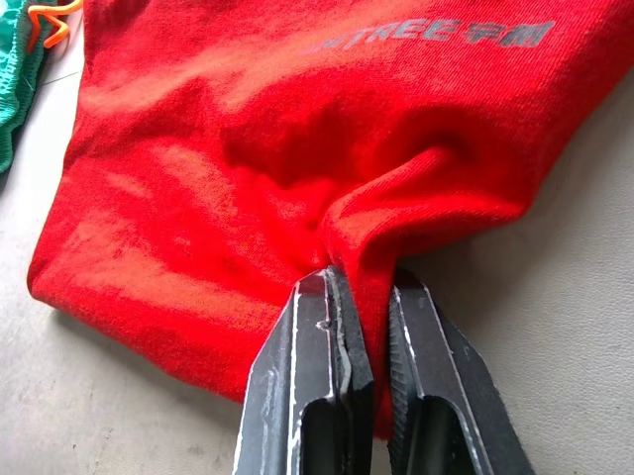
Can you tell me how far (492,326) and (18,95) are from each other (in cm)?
33.1

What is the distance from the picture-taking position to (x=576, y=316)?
0.265 ft

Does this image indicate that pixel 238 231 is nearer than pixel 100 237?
Yes

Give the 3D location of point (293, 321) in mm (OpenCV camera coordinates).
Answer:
(-4, 15, 69)

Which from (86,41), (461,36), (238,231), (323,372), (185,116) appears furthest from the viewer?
(86,41)

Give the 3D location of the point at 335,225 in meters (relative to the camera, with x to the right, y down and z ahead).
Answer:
(0.004, -0.002, 0.085)

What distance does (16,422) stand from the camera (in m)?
0.169

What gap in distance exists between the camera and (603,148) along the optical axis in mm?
86

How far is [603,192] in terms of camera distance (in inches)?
3.31

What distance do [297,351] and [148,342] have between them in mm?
68

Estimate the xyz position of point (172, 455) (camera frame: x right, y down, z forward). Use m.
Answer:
(-0.044, 0.067, 0.120)

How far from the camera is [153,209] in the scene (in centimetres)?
14.2

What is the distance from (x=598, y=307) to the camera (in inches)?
3.12

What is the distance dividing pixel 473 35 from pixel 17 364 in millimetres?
225

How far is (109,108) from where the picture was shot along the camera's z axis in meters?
0.177

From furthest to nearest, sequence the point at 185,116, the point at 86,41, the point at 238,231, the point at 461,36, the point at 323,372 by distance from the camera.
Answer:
the point at 86,41, the point at 185,116, the point at 238,231, the point at 461,36, the point at 323,372

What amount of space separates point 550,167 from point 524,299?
2.9cm

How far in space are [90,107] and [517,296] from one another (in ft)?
0.652

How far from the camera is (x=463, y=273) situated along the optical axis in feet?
0.304

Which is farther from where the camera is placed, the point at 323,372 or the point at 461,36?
the point at 461,36

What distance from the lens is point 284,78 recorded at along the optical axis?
0.365 feet

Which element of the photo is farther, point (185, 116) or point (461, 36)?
point (185, 116)
